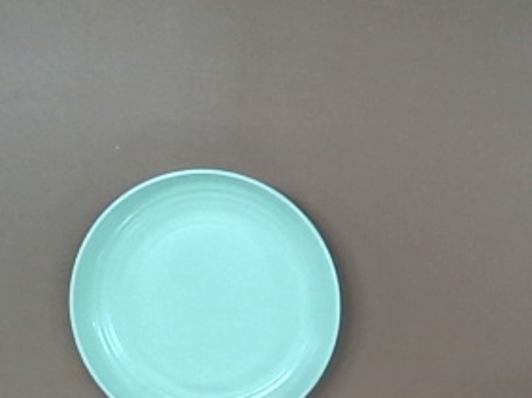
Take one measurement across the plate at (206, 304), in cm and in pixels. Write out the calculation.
True size ≈ 19.7 cm
Edges: (70, 304), (338, 304)
Size in pixels = 338 − 70 = 268 px
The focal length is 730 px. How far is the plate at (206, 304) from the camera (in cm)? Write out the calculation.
Distance = focal length × true size ÷ size in pixels = 730 × 19.7 ÷ 268 = 53.7 cm
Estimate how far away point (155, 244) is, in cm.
54.7
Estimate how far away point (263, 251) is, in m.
0.546
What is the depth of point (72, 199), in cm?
55.3
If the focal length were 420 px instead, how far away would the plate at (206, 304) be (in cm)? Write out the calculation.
Distance = focal length × true size ÷ size in pixels = 420 × 19.7 ÷ 268 = 30.9 cm
